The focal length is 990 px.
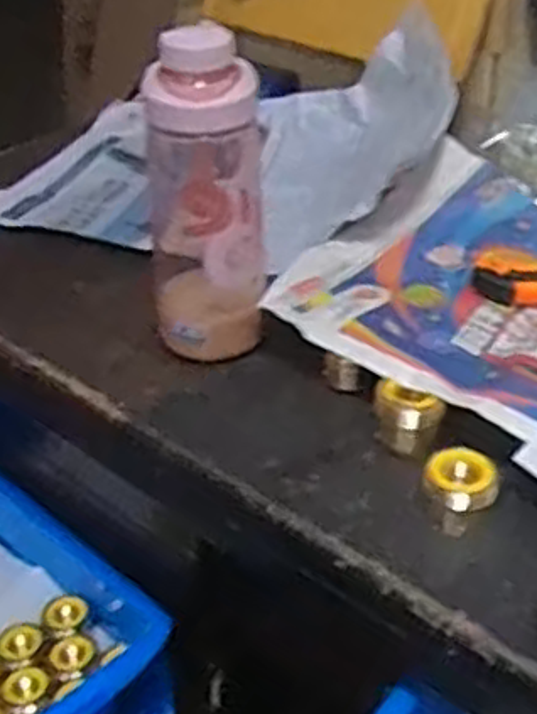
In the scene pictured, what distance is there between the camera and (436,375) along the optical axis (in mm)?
603

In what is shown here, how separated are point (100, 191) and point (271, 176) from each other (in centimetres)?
15.4

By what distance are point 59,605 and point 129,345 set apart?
0.276m

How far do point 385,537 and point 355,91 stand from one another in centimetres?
49.7

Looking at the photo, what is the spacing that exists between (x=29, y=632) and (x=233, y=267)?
0.371 metres

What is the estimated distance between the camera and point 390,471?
22.93 inches

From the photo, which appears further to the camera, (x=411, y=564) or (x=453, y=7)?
(x=453, y=7)

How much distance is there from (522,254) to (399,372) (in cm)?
17.5

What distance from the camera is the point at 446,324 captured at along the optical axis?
65.3cm

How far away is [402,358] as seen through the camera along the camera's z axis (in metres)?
0.614

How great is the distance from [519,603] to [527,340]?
200 mm

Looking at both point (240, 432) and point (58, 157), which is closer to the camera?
point (240, 432)

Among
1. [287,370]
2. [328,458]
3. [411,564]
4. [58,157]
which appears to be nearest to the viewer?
[411,564]

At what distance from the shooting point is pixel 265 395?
0.635 m

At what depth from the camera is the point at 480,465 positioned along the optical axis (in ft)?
1.764

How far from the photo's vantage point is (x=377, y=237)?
738 mm

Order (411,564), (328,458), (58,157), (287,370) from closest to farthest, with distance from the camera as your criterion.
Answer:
(411,564) < (328,458) < (287,370) < (58,157)

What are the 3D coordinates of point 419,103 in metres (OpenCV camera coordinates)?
(0.127, -0.213, 0.816)

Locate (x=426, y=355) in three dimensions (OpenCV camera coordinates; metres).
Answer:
(0.099, -0.001, 0.623)

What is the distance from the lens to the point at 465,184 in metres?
0.759

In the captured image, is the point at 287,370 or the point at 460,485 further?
the point at 287,370

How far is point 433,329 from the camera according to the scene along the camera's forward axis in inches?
25.46

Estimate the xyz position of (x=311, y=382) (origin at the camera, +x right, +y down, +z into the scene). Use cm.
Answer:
(2.8, 1.6, 64.3)
